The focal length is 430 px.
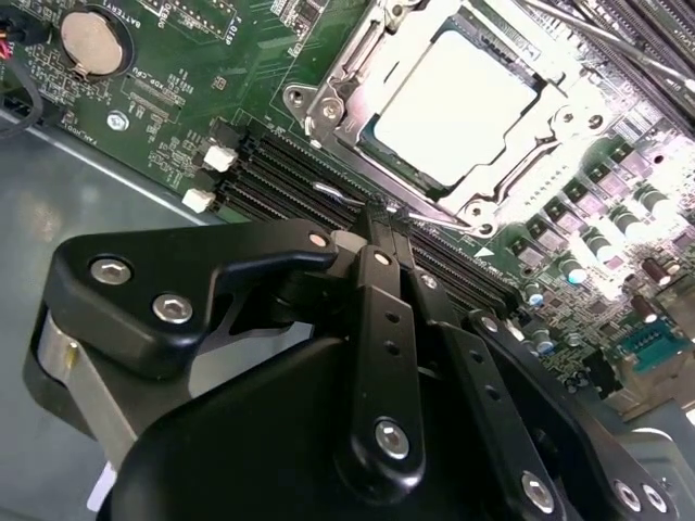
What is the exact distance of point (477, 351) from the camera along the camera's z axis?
9.5cm

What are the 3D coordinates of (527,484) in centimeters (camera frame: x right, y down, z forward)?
(2.8, 3.4, 6.5)

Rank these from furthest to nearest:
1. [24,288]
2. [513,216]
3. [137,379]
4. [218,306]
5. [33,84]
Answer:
[24,288], [513,216], [33,84], [218,306], [137,379]

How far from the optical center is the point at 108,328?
0.221 ft

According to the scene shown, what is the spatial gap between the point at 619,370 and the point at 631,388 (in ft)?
0.040

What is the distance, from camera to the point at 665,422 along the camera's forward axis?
0.193 metres

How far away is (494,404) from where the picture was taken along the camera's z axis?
7.9 cm

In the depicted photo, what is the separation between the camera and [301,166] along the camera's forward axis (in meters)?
0.168

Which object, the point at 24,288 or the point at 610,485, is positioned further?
the point at 24,288

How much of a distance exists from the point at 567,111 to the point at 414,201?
0.205 ft

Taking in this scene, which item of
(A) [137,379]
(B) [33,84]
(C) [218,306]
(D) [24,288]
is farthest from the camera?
(D) [24,288]

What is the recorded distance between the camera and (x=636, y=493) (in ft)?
0.257

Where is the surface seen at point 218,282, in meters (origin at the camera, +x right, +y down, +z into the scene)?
(-0.025, 0.005, 0.086)

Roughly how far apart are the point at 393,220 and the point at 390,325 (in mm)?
69

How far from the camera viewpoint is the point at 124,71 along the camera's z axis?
152mm

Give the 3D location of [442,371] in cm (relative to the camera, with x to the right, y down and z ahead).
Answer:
(2.1, 2.4, 9.1)

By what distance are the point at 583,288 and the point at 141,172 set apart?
0.202 meters

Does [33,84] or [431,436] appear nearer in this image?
[431,436]

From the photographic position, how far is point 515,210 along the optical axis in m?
0.177

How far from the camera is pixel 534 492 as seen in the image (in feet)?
0.211

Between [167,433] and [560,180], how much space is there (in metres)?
0.166

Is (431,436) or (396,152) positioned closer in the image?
(431,436)

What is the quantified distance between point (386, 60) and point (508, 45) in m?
0.040
